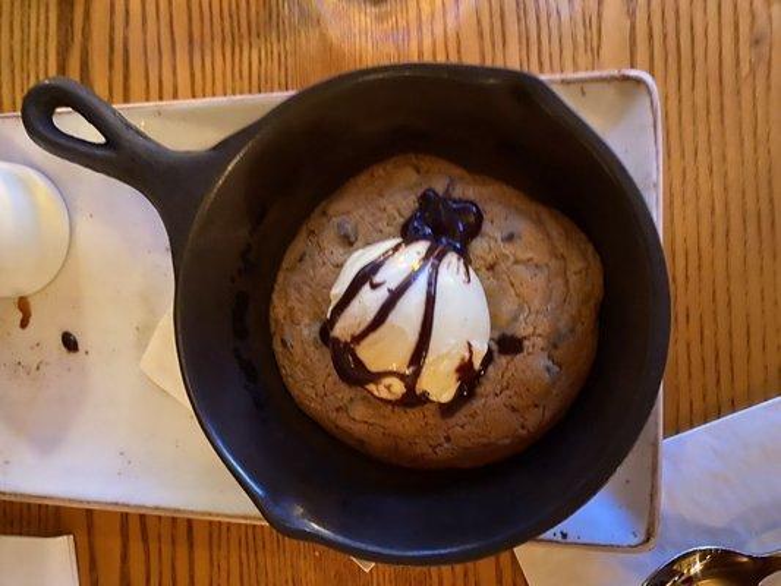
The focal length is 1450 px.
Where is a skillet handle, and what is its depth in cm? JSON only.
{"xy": [126, 154], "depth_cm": 45.3}
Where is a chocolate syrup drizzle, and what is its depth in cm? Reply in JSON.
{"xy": [443, 240], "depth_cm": 48.6}
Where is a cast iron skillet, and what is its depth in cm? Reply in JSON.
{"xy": [255, 236], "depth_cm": 49.6}
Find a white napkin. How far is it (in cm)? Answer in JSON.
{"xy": [170, 377], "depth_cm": 53.2}
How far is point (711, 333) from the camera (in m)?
0.522
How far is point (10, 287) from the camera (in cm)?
54.4
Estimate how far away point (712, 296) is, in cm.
52.2
